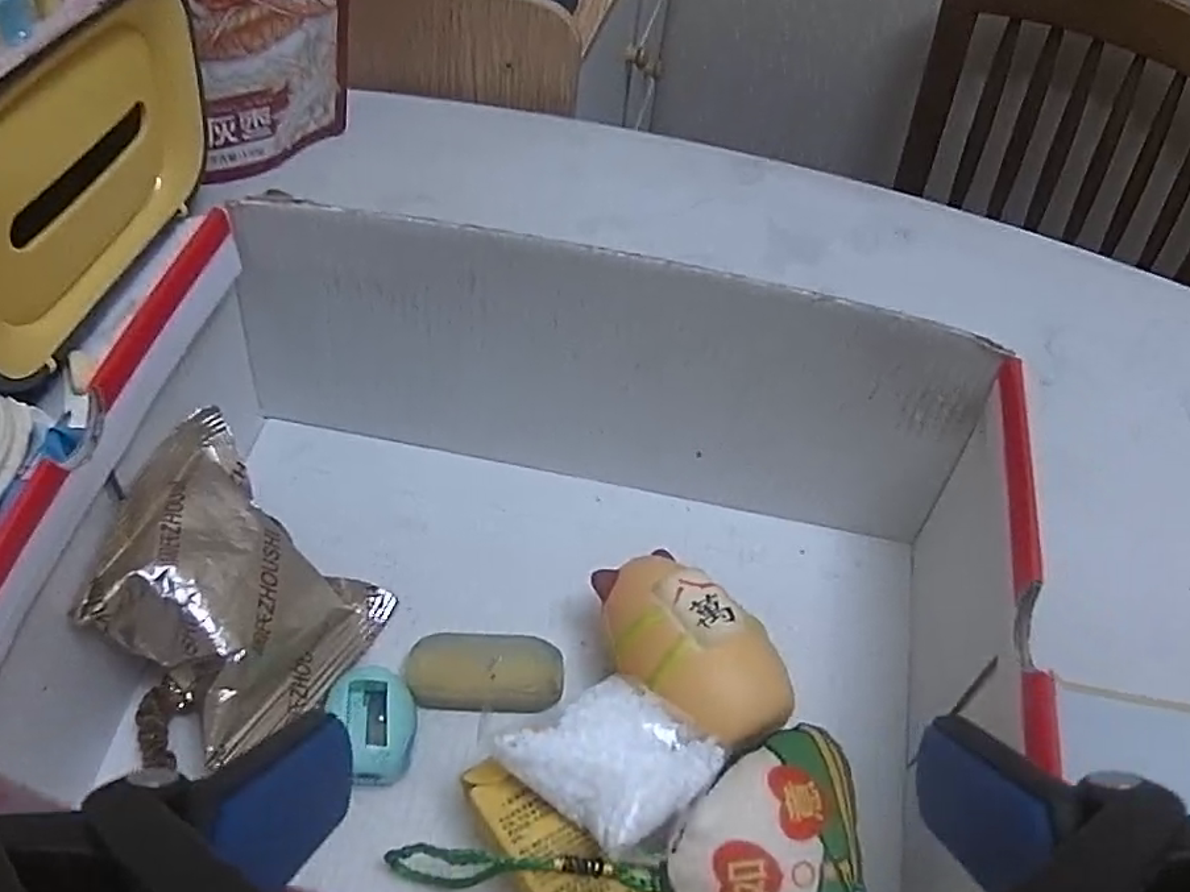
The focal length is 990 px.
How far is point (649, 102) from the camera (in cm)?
110.0
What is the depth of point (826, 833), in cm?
27.0
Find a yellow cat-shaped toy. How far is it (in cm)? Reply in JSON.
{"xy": [693, 642], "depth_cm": 30.0}
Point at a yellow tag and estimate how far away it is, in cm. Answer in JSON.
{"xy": [584, 886], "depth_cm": 26.4}
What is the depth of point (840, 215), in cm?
53.9
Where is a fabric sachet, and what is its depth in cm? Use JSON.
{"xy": [779, 866], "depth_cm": 26.1}
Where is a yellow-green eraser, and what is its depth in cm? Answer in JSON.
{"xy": [485, 671], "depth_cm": 31.9}
